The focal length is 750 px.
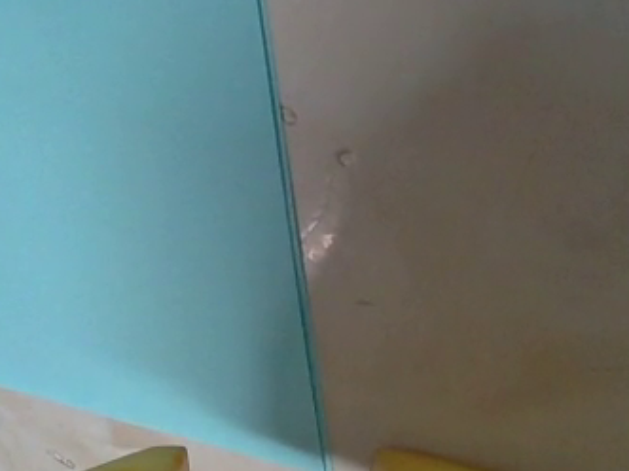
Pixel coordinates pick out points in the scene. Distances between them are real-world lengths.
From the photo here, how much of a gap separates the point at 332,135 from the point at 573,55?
0.083 ft

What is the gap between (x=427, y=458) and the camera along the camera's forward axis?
87mm

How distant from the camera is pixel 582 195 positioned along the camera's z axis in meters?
0.067

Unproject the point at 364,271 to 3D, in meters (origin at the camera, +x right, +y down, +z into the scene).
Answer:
(0.005, 0.004, 0.082)

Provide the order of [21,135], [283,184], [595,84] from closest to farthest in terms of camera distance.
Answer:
1. [595,84]
2. [283,184]
3. [21,135]

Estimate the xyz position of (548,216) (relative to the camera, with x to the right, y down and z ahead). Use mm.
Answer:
(21, -2, 69)

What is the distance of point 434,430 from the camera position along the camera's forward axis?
8.6 centimetres

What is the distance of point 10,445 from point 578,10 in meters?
0.129

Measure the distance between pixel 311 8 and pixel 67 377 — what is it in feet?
0.256

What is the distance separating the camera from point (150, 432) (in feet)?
0.380

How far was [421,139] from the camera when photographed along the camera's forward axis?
0.073 metres

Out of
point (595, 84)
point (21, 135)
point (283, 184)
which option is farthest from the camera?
point (21, 135)

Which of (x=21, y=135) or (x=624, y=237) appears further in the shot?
(x=21, y=135)

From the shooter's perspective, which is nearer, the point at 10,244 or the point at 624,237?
the point at 624,237

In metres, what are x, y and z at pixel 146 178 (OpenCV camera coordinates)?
(-0.021, -0.007, 0.094)

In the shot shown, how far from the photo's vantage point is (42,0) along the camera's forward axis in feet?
0.300

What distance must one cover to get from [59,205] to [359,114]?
0.052 m

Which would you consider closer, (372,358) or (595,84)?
(595,84)

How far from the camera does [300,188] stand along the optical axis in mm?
83

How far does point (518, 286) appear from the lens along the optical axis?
0.074 metres

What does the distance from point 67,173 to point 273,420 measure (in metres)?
0.044

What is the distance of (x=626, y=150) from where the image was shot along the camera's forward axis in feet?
0.208
